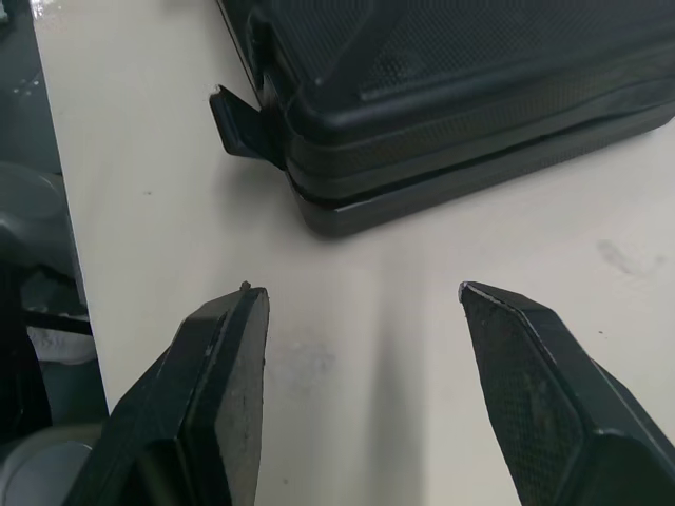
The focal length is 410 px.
Question: I want to know how far the spot at column 243, row 196 is from the camera. Answer in centimeters. Return JSON.
Answer: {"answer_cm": 17.5}

Question: Is the gap between the camera and the spot at column 368, row 378 smaller than 6 cm? Return JSON.
Answer: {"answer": false}

Question: Find the distance between the spot at column 209, row 346 and the camera. Answer in centimeters. Return JSON.
Answer: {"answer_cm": 6.6}

Question: Distance of the spot at column 368, row 378 relative to the spot at column 465, row 177? Answer in centimeters. Return JSON.
Answer: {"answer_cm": 8.2}

